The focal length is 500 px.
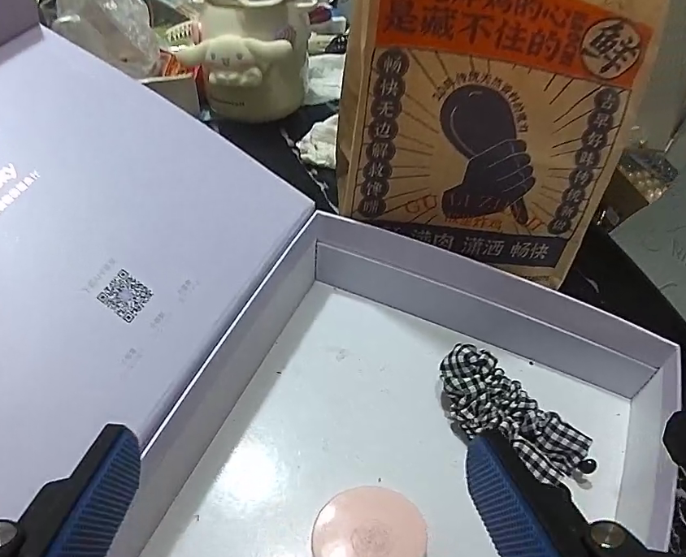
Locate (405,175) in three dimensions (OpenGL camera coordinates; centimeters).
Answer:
(3.4, 5.4, -25.9)

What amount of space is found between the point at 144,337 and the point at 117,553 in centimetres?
9.6

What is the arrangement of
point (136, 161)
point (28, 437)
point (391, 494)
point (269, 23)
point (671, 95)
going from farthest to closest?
point (671, 95), point (269, 23), point (136, 161), point (391, 494), point (28, 437)

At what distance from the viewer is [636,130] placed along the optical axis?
1370 millimetres

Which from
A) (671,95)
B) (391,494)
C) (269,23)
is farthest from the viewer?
(671,95)

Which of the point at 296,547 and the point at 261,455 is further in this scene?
the point at 261,455

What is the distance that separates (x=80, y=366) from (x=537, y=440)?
0.221 meters

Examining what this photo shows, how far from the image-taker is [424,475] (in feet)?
0.765

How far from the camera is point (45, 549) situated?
61 mm

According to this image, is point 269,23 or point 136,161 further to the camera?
point 269,23

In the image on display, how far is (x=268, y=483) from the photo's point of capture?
22.6cm

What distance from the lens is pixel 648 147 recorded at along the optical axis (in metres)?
1.426

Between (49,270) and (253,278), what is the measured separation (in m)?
0.095

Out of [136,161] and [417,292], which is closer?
[136,161]

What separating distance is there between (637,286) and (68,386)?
1.232 feet

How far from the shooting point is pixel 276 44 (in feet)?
1.168

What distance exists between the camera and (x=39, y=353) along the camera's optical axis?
171 millimetres

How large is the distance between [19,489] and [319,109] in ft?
1.337

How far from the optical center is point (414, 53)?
211 mm

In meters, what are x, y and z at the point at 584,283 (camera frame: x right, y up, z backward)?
(0.176, -0.002, -0.333)

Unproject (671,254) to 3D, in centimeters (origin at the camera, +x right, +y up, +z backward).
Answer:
(53.8, 4.4, -68.6)

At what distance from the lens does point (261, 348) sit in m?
0.263

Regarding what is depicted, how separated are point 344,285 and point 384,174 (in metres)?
0.078
